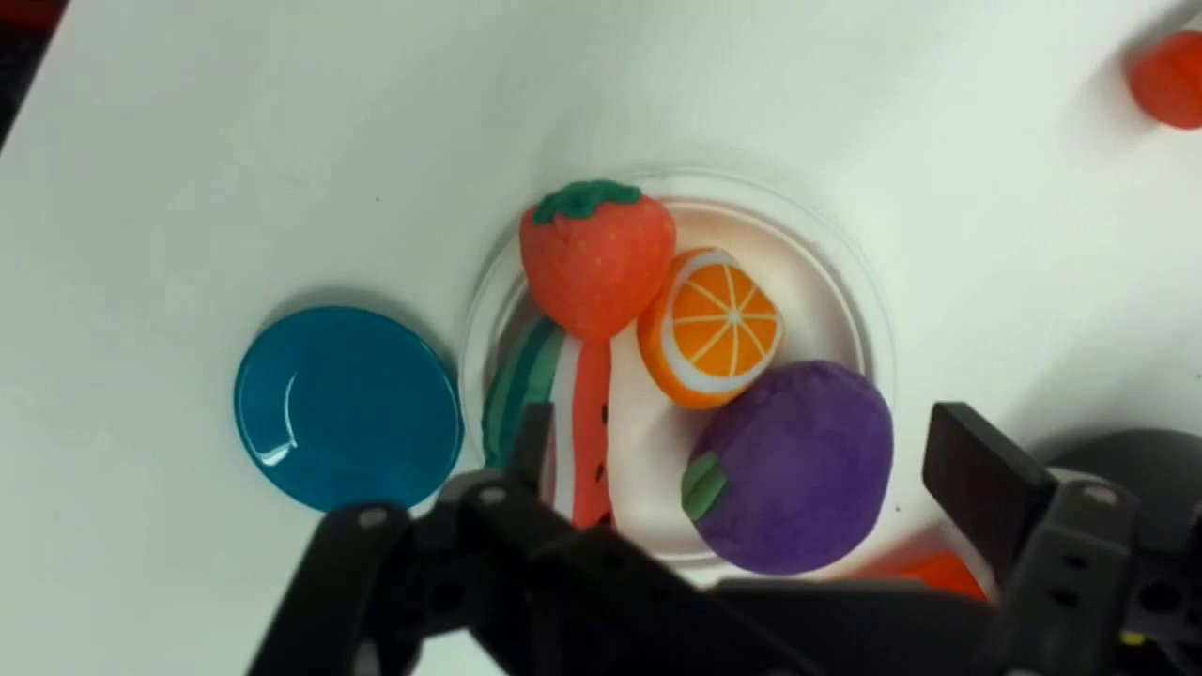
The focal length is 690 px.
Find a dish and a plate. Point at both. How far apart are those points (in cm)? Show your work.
Dish: pixel (347, 408), depth ≈ 30.3 cm
Plate: pixel (816, 302), depth ≈ 28.3 cm
Offset in the image plane ≈ 20.5 cm
Depth offset = 30.3 - 28.3 = 2.0 cm
Total distance = √(offset in the image plane² + depth offset²) = √(20.5² + 2.0²) = 20.6 cm
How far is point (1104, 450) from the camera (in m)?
0.28
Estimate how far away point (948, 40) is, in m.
0.26
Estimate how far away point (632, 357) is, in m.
0.29
